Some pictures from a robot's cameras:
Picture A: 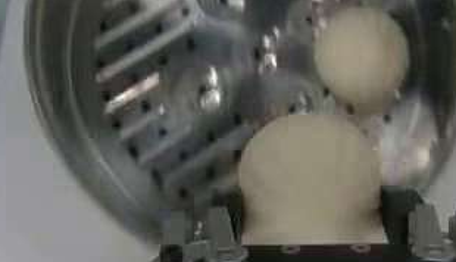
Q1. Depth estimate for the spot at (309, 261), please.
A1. 160 millimeters

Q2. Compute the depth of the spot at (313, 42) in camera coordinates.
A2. 385 millimeters

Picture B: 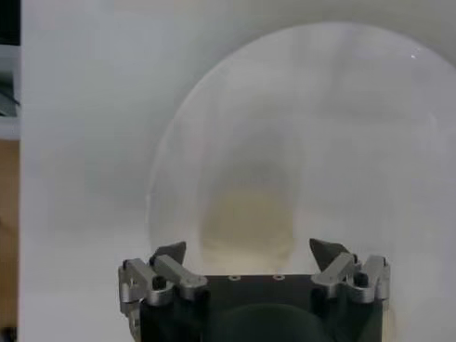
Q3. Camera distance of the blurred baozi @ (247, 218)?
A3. 267 millimeters

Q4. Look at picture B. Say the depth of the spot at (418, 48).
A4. 251 millimeters

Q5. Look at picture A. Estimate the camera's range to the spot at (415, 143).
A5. 347 millimeters

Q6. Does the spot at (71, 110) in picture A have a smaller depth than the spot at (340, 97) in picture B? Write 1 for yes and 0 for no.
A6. 0

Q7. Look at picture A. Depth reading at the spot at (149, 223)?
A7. 329 millimeters

